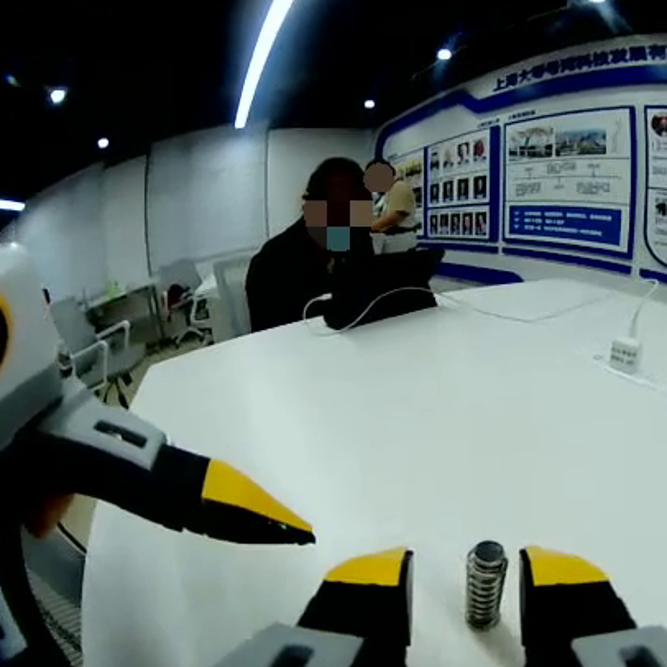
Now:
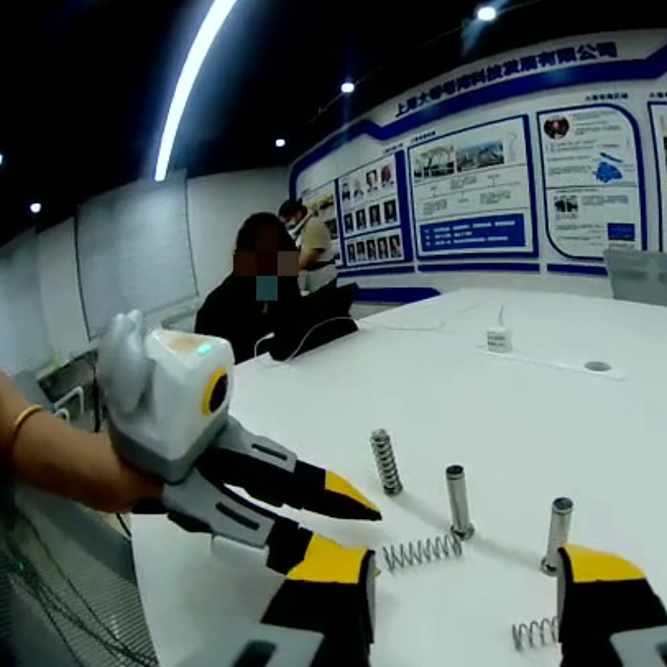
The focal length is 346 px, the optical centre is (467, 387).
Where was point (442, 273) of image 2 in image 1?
[528, 259]
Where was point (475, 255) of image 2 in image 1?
[565, 246]
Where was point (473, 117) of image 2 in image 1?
[577, 101]
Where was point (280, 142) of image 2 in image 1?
[369, 103]
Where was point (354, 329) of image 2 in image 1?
[431, 304]
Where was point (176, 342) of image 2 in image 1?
moved
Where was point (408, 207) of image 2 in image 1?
[499, 185]
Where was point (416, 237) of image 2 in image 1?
[504, 217]
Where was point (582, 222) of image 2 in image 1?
out of view
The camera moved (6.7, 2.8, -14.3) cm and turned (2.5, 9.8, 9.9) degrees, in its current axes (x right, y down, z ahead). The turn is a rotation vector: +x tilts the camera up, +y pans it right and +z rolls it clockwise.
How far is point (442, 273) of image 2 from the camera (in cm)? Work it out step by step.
Same point in image 1: (528, 259)
Lens distortion: too large to triangulate
Depth ≈ 285.7 cm
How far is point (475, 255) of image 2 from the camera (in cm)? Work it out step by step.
Same point in image 1: (565, 246)
Lens distortion: too large to triangulate
Depth ≈ 258.3 cm
